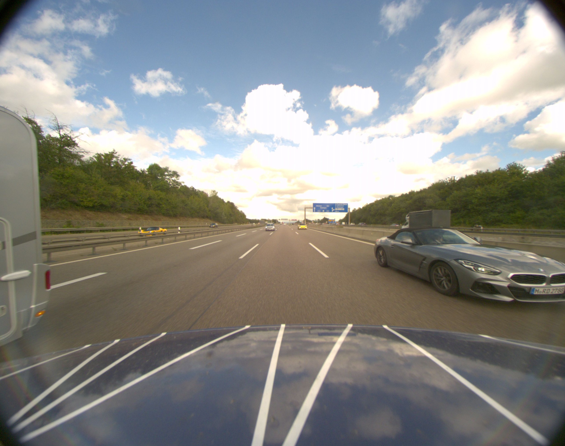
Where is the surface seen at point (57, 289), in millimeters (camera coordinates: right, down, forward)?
(-2762, 790, 2425)

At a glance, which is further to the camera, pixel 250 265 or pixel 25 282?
pixel 250 265

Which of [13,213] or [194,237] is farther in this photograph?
[194,237]

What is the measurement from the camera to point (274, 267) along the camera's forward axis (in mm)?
7773

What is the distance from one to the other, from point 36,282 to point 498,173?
292 ft

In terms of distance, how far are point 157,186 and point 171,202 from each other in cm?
1014

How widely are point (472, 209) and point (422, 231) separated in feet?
132

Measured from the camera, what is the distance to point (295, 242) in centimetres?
1742

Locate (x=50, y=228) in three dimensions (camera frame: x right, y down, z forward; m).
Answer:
(-2.75, 0.03, 2.34)

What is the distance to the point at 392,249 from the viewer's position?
6.33m

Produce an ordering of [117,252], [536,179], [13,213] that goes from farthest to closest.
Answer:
[536,179] > [117,252] > [13,213]

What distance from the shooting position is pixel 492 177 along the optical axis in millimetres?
55876

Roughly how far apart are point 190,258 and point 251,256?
119 inches

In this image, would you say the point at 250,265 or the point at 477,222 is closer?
the point at 250,265

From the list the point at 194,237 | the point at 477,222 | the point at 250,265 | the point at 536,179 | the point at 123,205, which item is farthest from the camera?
the point at 477,222

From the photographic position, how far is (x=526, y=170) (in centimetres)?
5516

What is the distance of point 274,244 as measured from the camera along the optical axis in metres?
14.8

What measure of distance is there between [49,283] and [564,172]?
71.3 meters

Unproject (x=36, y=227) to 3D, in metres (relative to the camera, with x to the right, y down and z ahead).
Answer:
(-2.75, 0.02, 2.21)

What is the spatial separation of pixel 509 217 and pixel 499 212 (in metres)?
1.90

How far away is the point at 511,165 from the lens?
56.6m

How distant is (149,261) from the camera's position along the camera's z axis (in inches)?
364

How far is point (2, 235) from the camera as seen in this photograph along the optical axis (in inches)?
76.4
